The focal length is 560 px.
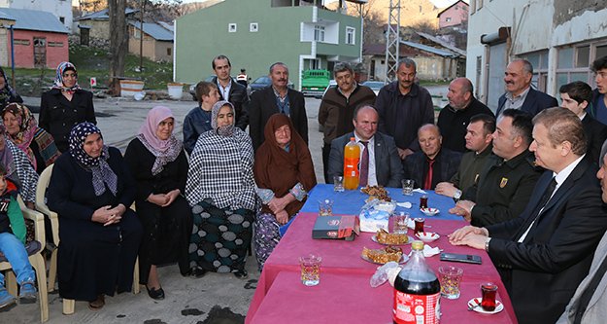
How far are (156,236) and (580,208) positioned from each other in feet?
10.7

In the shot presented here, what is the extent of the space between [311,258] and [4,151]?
2.98 metres

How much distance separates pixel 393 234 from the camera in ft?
10.0

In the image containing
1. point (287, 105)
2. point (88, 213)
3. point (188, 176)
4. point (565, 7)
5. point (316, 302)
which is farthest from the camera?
point (565, 7)

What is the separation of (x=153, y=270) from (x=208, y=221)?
2.07 ft

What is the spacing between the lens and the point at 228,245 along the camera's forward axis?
4941 millimetres

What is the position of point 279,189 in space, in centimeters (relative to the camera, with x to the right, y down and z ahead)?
(-22, 24, 504)

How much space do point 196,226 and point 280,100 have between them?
70.8 inches

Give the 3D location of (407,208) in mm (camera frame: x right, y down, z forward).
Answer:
(747, 335, 4020)

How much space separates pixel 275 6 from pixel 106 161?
35.8 meters

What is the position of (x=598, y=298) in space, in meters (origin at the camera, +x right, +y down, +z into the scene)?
(1.17, 0.54, 2.21)

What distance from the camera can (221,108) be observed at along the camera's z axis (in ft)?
16.1

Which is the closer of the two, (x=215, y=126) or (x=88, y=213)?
(x=88, y=213)

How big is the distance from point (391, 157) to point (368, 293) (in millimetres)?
2779

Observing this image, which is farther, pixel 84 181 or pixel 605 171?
pixel 84 181

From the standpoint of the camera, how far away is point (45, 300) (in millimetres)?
3971

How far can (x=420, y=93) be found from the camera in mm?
5918

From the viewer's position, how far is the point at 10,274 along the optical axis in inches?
170

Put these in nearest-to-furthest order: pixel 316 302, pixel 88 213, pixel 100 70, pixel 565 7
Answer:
pixel 316 302 < pixel 88 213 < pixel 565 7 < pixel 100 70

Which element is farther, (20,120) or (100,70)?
(100,70)

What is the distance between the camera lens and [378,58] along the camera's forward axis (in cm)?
5169

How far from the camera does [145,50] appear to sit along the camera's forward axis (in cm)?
4925

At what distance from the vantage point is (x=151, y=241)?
4609 millimetres
